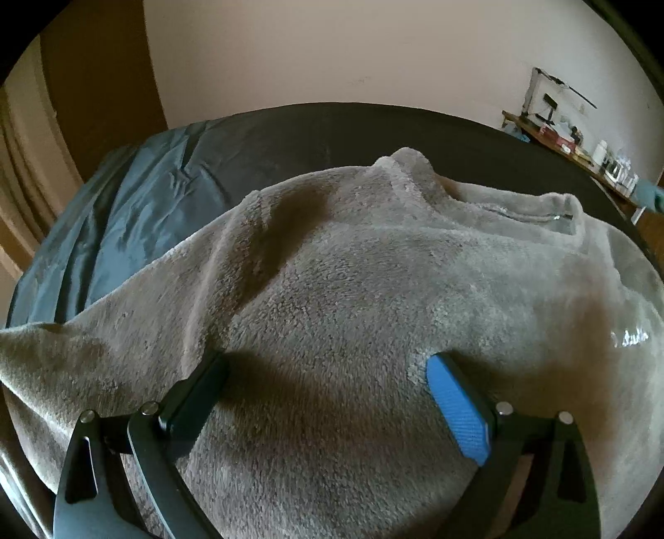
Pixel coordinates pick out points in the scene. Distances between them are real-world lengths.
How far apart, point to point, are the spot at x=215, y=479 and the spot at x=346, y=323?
95 mm
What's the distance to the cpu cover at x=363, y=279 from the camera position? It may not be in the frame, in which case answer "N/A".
N/A
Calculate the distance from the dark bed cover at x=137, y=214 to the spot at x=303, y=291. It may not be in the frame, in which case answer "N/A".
214 mm
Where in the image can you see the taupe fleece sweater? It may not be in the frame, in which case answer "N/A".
x=353, y=282
